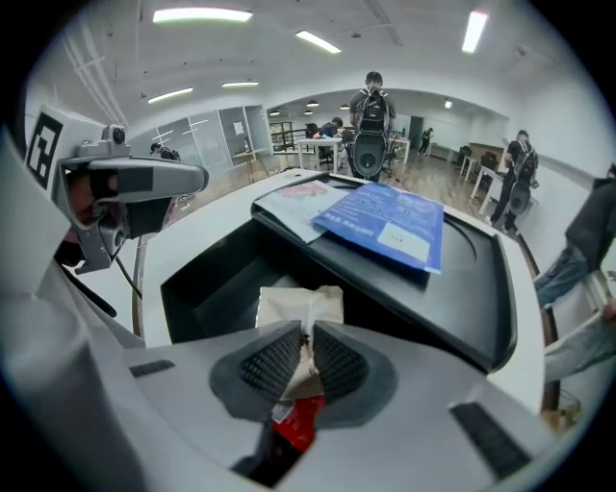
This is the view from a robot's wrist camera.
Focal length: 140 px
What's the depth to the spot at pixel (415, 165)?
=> The spot at pixel (415, 165) sits about 3.308 m away.
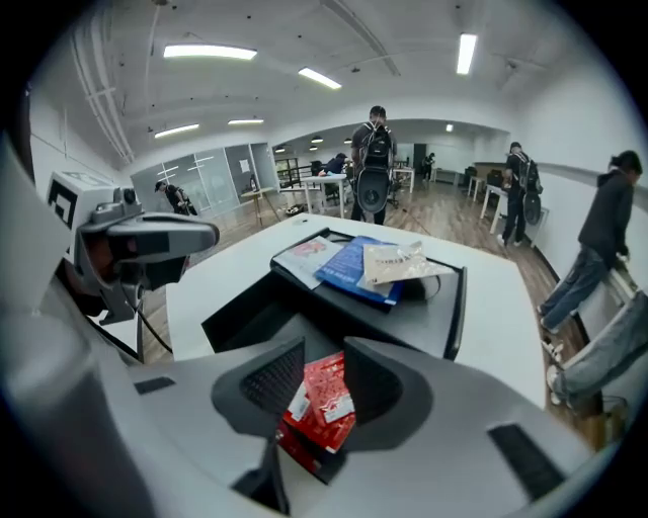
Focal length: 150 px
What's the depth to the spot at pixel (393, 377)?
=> The spot at pixel (393, 377) sits about 0.057 m away.
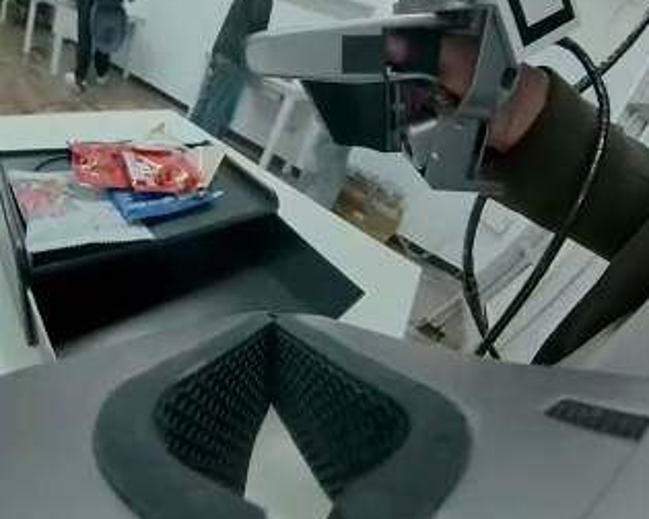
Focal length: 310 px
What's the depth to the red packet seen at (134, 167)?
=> The red packet seen at (134, 167) sits about 0.247 m away.
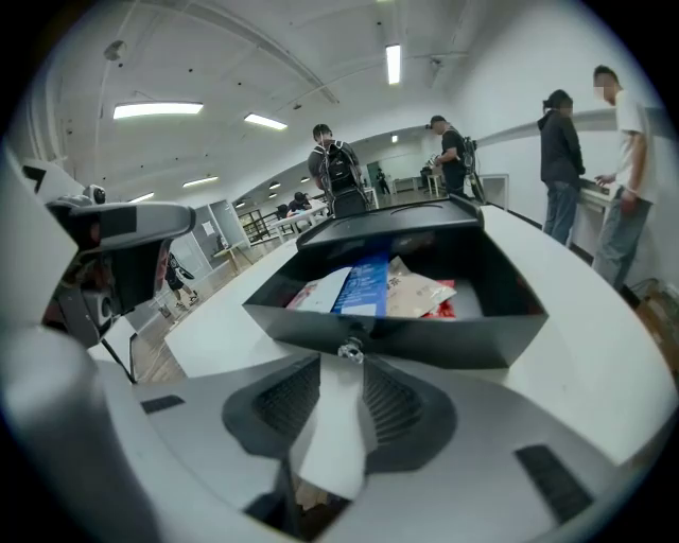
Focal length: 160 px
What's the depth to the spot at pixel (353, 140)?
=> The spot at pixel (353, 140) sits about 3.498 m away.
